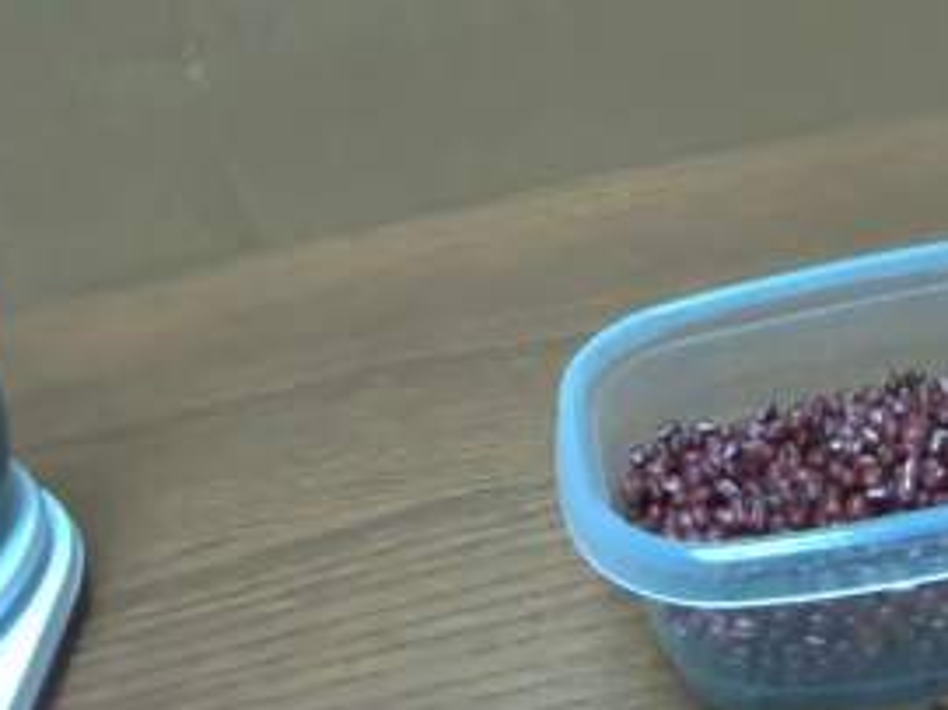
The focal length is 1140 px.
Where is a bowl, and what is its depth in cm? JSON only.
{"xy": [911, 603], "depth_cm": 26.1}
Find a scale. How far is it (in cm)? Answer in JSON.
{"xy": [8, 599], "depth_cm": 36.3}
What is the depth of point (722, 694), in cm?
29.2
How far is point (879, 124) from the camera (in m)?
0.608
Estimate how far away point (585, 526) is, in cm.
27.3
